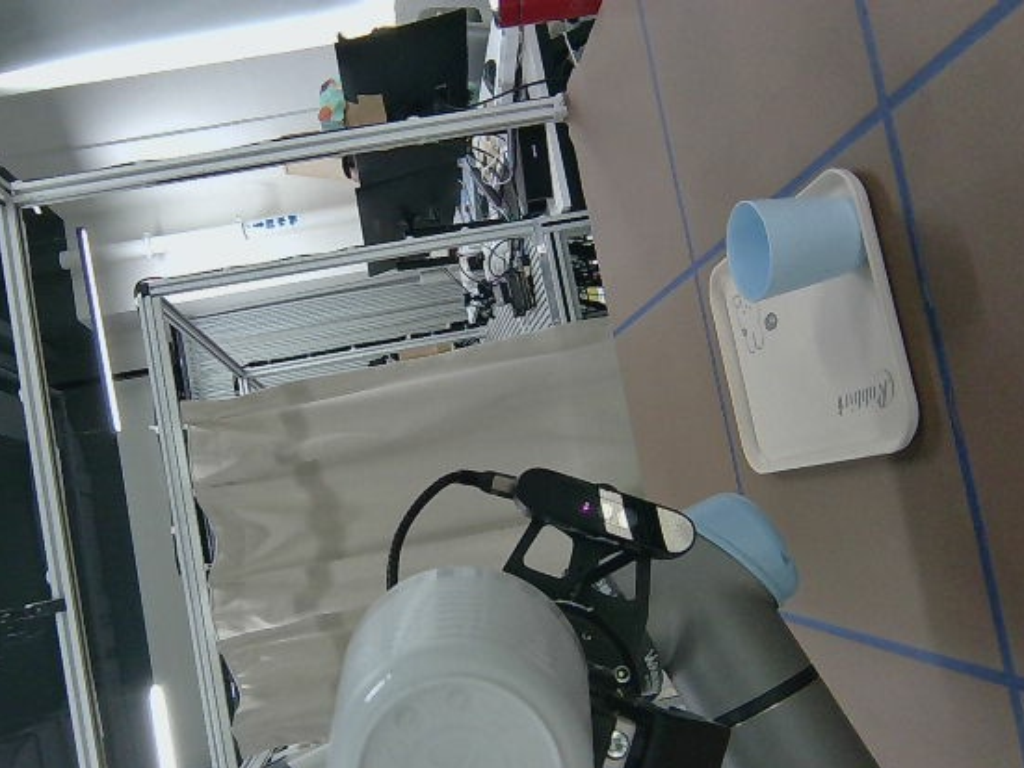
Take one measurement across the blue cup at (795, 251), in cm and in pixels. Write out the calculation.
Real size ~ 6.5 cm
Edge pixels: (786, 199), (802, 287)
Apparent size = sqrt((802 - 786)**2 + (287 - 199)**2) = 89 px
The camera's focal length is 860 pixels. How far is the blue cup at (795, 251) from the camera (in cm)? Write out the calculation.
Depth = focal length * real size / apparent size = 860 * 6.5 / 89 = 62.8 cm
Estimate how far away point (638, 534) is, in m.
0.463
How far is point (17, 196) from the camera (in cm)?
135.1
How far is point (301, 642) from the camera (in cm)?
194.2
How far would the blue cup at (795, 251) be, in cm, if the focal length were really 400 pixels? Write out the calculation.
Depth = focal length * real size / apparent size = 400 * 6.5 / 89 = 29.2 cm
